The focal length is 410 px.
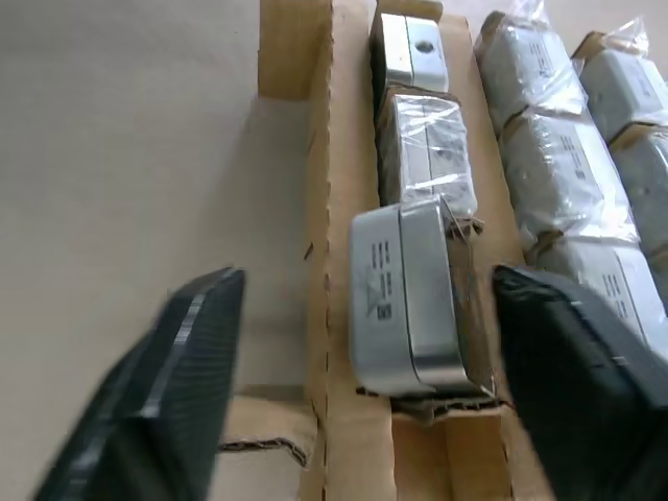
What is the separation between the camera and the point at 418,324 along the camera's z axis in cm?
8.3

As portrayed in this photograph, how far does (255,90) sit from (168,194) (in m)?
0.066

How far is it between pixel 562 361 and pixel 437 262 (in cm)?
2.9

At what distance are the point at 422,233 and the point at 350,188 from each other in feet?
0.121

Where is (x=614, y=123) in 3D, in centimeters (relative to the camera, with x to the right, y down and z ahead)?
(10.5, -4.7, 15.2)

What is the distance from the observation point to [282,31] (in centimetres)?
16.2

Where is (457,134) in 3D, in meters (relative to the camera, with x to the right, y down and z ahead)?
(0.038, -0.035, 0.124)

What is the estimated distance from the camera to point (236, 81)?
7.32 inches

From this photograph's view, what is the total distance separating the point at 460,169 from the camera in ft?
0.384

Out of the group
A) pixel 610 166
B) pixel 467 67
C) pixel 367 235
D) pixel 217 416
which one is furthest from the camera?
pixel 467 67

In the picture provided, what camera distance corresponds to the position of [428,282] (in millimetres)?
86

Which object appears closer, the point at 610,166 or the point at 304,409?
the point at 304,409

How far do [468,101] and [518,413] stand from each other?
10.7cm

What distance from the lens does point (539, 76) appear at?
0.143 meters

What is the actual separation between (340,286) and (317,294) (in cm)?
1.4

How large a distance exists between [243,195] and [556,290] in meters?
0.115

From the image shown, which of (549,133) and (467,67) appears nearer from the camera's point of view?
(549,133)

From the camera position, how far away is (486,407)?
0.301 ft

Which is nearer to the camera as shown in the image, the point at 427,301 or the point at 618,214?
the point at 427,301

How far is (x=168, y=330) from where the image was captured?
0.067 m

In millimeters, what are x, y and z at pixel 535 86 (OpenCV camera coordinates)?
(70, -56, 141)

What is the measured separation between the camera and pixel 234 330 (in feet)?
0.309

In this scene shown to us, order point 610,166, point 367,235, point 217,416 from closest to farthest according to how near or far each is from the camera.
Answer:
1. point 217,416
2. point 367,235
3. point 610,166
